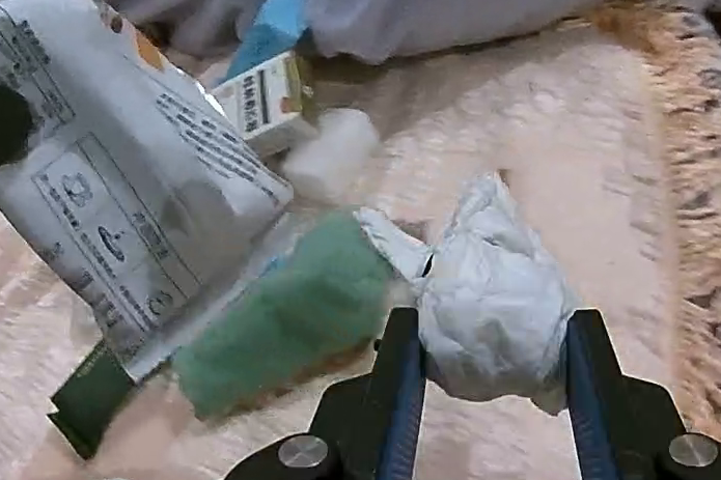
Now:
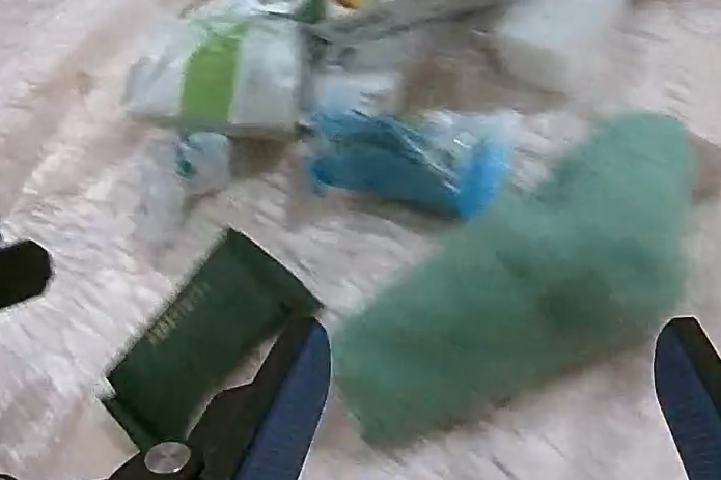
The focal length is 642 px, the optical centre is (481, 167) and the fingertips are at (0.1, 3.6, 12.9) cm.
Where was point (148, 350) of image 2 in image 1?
[77, 383]
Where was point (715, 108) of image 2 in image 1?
[429, 199]
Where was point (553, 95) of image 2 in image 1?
[325, 205]
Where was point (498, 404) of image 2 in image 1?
[277, 394]
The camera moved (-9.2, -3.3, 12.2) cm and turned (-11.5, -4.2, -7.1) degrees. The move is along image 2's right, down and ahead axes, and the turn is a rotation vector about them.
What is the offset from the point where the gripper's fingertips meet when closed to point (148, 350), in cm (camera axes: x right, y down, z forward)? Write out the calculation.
In image 1: (77, 383)
Lens distortion: too large to triangulate
Depth by eye: about 19.9 cm
Right of the camera: about -11.8 cm
Down from the camera: about 6.5 cm
From the fingertips = (right, down, depth) - fingertips = (-11.8, 6.5, 19.9) - (0.1, 3.6, 12.9) = (-11.9, 2.9, 7.0) cm
Between the fingers? no
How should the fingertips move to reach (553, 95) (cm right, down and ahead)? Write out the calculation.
In image 1: (325, 205)
Lens distortion: small
Corrected for the turn = (325, 205) rotated by (11.5, 4.2, 7.1) degrees = (377, 59)
Shift in x = 377 - 553 = -176 px
Pixels from centre = 377 - 481 = -104 px
Depth = (focal length * move right - pixels from centre * move ahead) / shift = (642 * (-9.2) - (-104) * 12.2) / (-176) = (-5906.4 - (-1268.8)) / (-176) = -4637.6 / (-176) = 26.4 cm
Right of the camera = (x - centre x) * depth / focal length = (553 - 481) * 26.4 / 642 = 3.0 cm
Down from the camera = (y - centre y) * depth / focal length = (95 - 167) * 26.4 / 642 = -3.0 cm
From the fingertips = (right, down, depth) - fingertips = (3.0, -3.0, 26.4) - (0.1, 3.6, 12.9) = (2.9, -6.6, 13.5) cm
Between the fingers? no
